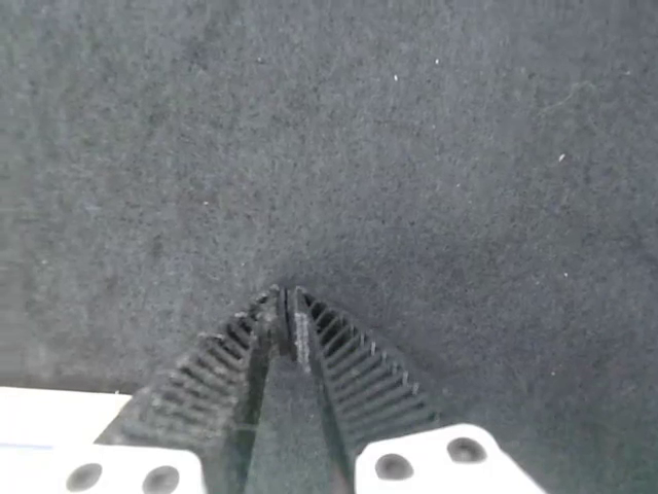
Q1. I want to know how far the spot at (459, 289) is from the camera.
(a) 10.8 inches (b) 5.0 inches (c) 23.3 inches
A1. (b) 5.0 inches

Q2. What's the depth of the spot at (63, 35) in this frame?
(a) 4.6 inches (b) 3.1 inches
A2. (a) 4.6 inches

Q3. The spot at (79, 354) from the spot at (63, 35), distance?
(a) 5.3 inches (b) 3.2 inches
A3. (b) 3.2 inches

